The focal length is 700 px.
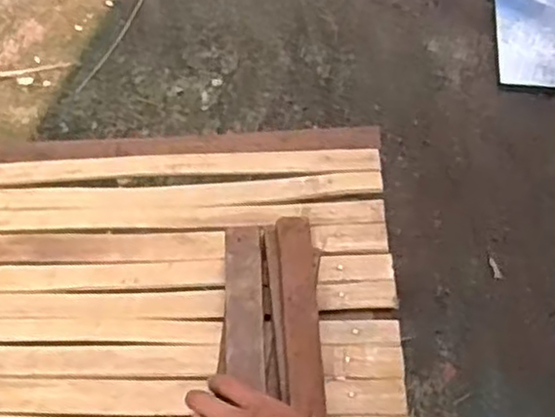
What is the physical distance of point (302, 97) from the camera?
50.17 inches

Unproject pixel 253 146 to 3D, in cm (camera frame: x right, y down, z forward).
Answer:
(-2.7, -6.8, 76.2)

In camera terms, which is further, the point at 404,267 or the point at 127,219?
the point at 404,267

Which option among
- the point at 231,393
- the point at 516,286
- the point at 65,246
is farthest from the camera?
the point at 516,286

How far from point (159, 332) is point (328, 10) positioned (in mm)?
917

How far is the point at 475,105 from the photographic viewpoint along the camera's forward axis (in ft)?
4.05

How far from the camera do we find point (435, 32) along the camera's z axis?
132.8cm

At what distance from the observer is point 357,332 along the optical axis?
63.2cm

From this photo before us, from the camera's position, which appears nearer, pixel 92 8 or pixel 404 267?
pixel 404 267

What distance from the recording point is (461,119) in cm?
122.5

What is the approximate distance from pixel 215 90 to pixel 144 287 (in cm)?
68.8

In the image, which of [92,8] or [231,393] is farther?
[92,8]

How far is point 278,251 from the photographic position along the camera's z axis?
0.60m

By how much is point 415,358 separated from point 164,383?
1.653ft

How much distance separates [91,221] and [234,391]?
25.6 cm

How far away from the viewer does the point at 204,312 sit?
0.65 meters

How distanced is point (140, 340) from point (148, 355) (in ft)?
0.06

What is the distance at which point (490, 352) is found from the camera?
1016 mm

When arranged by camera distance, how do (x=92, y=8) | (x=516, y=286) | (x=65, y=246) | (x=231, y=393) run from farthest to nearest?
(x=92, y=8) > (x=516, y=286) > (x=65, y=246) > (x=231, y=393)

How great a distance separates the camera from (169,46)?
1.34m

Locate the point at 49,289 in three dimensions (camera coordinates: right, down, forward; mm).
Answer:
(-219, 77, 668)

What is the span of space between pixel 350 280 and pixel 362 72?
717 mm

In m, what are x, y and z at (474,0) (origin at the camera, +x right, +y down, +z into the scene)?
(0.384, -0.405, 1.352)
